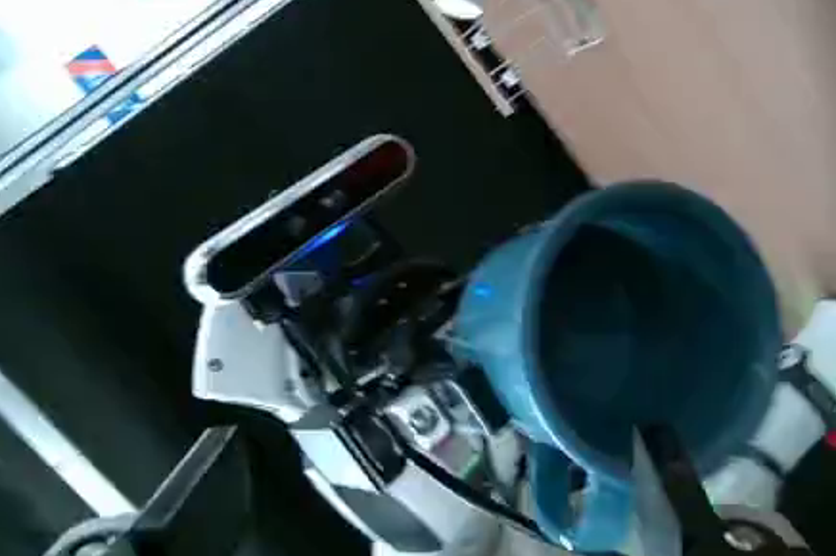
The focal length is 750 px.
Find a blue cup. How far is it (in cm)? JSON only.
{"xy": [618, 319], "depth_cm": 23.5}
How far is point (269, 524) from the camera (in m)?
1.54
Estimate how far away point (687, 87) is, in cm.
101.0
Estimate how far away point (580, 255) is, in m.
0.23
